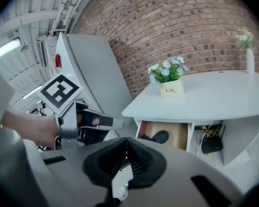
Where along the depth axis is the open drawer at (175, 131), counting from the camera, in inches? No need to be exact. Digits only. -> 14
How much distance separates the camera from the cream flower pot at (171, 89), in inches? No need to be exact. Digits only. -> 12
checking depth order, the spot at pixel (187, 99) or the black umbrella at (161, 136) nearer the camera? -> spot at pixel (187, 99)
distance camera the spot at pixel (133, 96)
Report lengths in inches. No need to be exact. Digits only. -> 41
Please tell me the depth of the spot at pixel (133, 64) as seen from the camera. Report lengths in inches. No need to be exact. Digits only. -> 30
